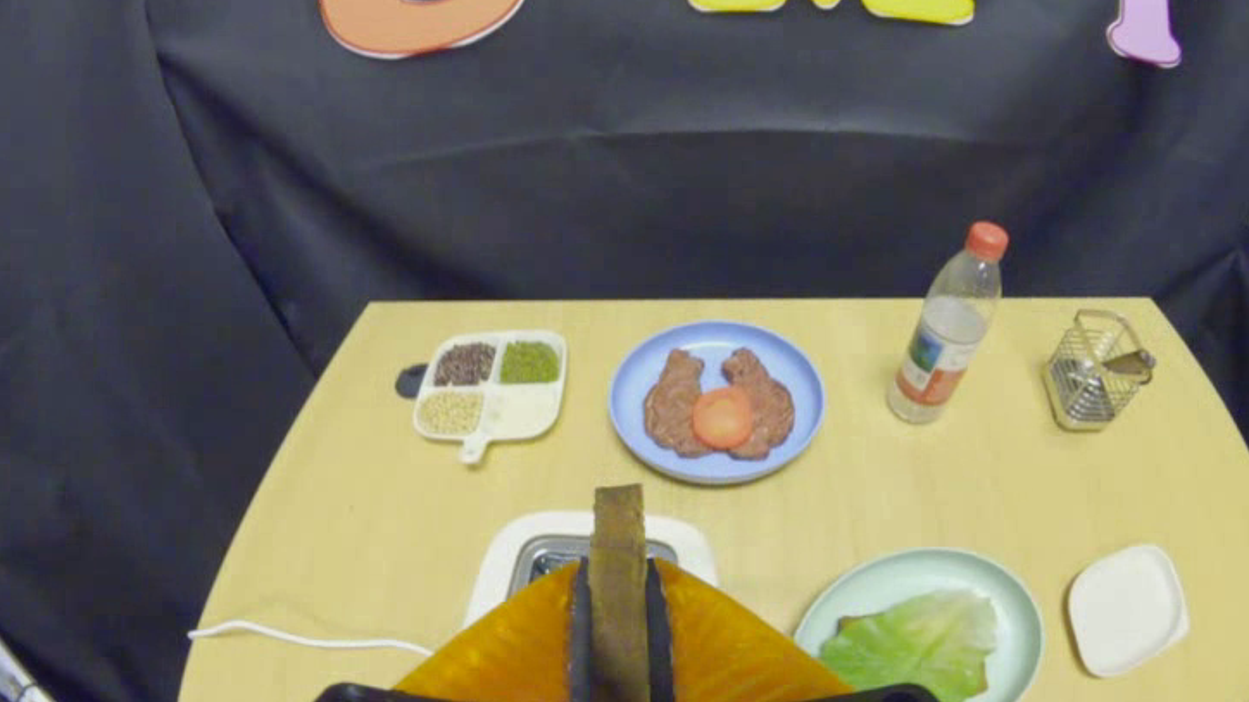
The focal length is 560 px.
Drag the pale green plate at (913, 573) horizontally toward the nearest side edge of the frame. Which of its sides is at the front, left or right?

right

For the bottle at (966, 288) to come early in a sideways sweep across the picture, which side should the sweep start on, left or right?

right

